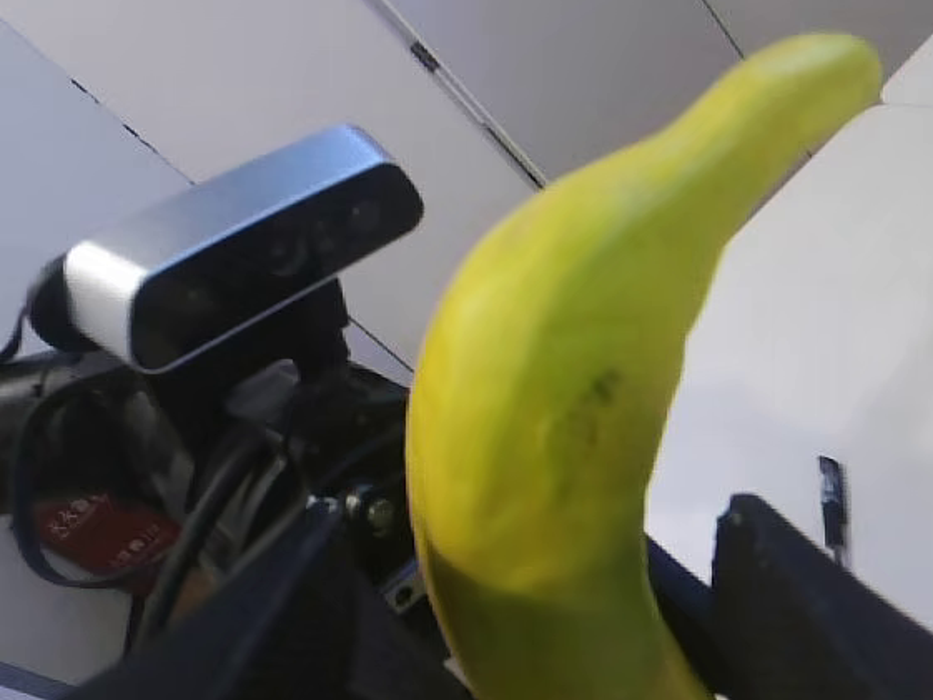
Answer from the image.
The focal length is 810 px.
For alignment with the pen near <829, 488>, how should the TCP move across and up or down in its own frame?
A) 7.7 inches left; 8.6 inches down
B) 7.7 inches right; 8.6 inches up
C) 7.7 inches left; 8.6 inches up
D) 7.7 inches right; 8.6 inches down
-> D
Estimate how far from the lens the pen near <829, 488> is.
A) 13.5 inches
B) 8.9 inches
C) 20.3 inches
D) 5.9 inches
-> C
